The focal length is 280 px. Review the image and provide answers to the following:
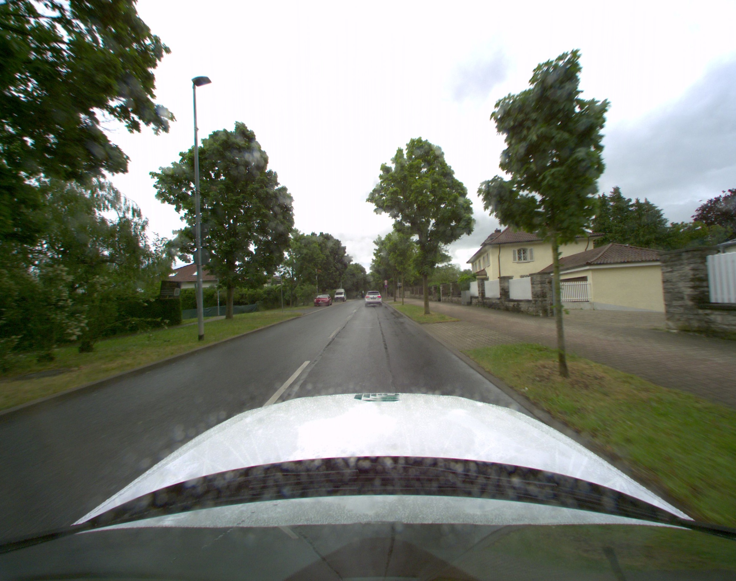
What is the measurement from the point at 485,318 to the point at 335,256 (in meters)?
43.8

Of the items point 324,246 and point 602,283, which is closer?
point 602,283

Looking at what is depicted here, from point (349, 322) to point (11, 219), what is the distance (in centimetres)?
1012

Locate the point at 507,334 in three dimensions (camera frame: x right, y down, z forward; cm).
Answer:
(385, 128, 789)

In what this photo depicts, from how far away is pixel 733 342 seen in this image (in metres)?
5.23

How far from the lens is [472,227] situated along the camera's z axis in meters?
13.1

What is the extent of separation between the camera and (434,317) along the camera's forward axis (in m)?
13.0

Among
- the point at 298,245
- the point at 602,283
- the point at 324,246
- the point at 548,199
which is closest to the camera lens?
the point at 548,199

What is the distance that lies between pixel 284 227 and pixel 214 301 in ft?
66.2

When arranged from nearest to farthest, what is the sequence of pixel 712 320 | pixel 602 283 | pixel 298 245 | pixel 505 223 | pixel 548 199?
pixel 548 199 → pixel 505 223 → pixel 712 320 → pixel 602 283 → pixel 298 245

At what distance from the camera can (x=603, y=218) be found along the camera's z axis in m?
47.5

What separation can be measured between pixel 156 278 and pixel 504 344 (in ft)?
58.6

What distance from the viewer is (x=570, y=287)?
2058 cm

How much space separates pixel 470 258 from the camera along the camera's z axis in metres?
45.5

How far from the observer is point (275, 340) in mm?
8573

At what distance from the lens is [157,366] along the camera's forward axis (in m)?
5.74

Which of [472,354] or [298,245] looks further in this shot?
[298,245]

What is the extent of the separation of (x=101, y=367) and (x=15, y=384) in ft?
3.55

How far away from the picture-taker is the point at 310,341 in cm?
816

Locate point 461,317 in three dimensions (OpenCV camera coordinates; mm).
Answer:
(4052, 1295, 12606)

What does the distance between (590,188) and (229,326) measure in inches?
504

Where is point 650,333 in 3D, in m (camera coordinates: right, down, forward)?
(6.59, 1.05, 6.55)

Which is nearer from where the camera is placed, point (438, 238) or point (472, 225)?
point (472, 225)
